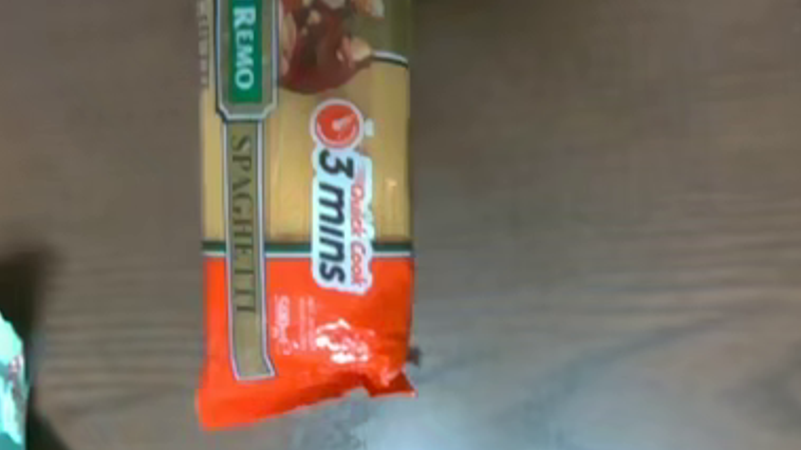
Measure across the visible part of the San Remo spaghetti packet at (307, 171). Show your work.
Actual size ≈ 8.0 cm
Endpoints: (202, 172), (405, 171)
Apparent size = sqrt((405 - 202)^2 + (172 - 171)^2) = 203 px
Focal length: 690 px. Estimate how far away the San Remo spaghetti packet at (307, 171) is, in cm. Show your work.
Depth = focal length * actual size / apparent size = 690 * 8.0 / 203 = 27.2 cm
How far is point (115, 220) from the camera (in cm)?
29.9
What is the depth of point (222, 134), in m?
0.27
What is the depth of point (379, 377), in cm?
27.9
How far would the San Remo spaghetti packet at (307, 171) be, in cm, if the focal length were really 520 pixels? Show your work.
Depth = focal length * actual size / apparent size = 520 * 8.0 / 203 = 20.5 cm
